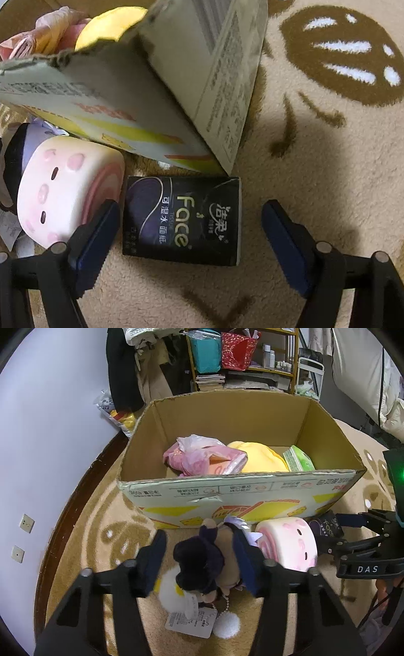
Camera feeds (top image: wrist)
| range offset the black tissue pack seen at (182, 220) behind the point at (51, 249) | 4.4 cm |
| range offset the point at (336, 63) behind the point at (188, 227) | 2.3 cm |
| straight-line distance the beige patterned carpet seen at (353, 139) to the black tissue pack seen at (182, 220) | 11.6 cm |
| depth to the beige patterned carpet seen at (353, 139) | 11.8 cm |
